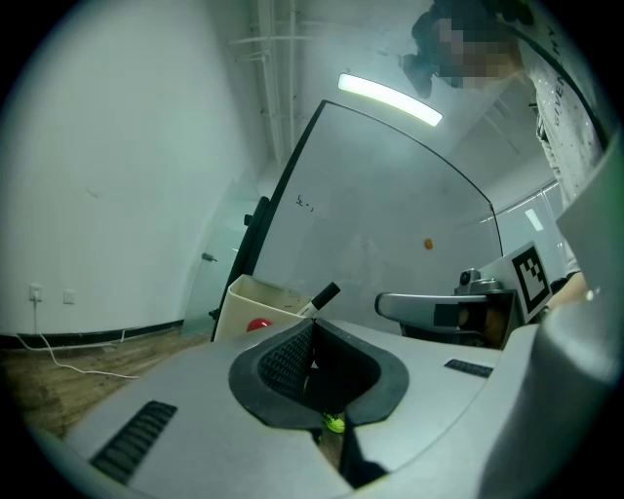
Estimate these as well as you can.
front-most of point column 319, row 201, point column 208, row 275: point column 319, row 201
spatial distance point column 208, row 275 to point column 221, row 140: 1650 mm
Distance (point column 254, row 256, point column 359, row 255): 220 mm
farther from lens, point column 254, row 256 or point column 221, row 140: point column 221, row 140
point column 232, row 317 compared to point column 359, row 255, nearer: point column 232, row 317
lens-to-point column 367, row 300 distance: 297 mm
